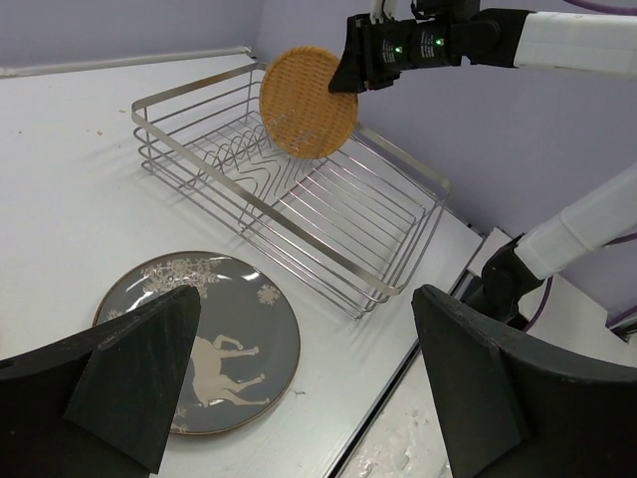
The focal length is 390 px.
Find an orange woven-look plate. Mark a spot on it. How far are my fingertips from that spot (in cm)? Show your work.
Where the fingertips would meet: pixel (306, 287), depth ≈ 14.9 cm
Orange woven-look plate: pixel (309, 119), depth ≈ 65.6 cm
Forward = object depth - fingertip depth = 65.6 - 14.9 = 50.7 cm
Right of the fingertips ≈ -1.5 cm
Down from the fingertips ≈ -22.7 cm
Distance = √(forward² + right² + down²) = √(50.7² + (-1.5)² + (-22.7)²) = 55.6 cm
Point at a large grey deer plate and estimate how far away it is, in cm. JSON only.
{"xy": [244, 358], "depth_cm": 42.3}
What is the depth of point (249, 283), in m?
0.480
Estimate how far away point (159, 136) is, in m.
0.463
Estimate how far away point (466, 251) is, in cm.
74.2
